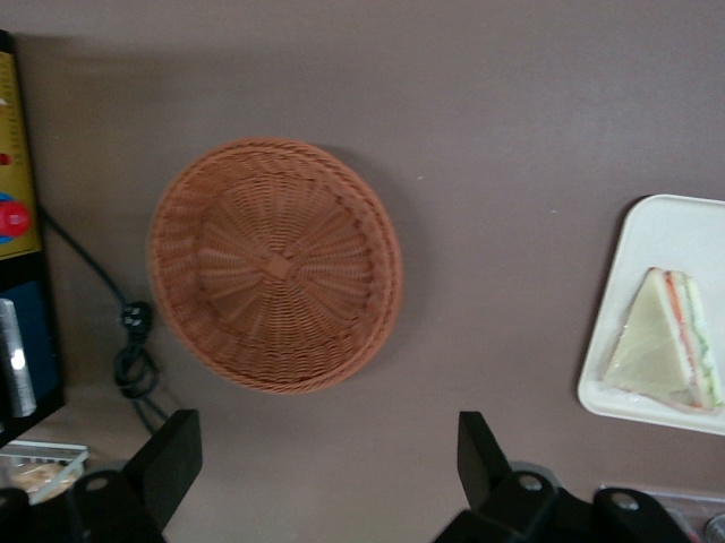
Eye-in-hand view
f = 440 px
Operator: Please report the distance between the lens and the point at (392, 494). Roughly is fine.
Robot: 61 centimeters
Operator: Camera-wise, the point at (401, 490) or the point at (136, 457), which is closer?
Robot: the point at (136, 457)
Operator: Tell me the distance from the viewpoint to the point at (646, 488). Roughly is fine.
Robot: 56 centimeters
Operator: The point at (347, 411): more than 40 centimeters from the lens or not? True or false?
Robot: true
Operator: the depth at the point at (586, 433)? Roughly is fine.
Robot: 55 centimeters
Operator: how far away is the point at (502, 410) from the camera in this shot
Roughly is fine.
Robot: 55 centimeters
